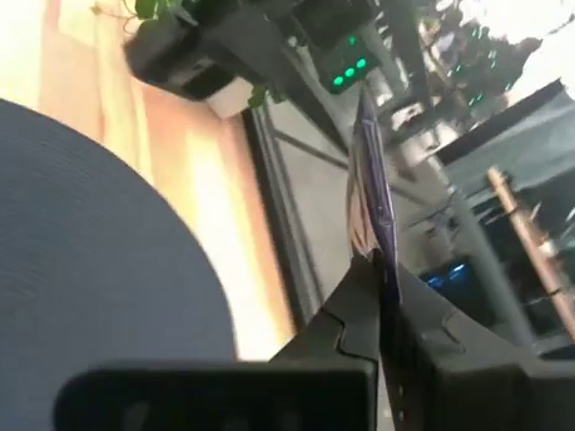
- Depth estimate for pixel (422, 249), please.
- Roughly 292.0 cm
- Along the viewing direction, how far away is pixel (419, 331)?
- Roughly 6.6 cm
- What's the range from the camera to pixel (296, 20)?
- Roughly 18.4 cm
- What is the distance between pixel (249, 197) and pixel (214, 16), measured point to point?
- Roughly 31.7 cm
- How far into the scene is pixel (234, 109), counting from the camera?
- Roughly 50.1 cm
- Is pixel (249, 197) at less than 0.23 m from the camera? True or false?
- False
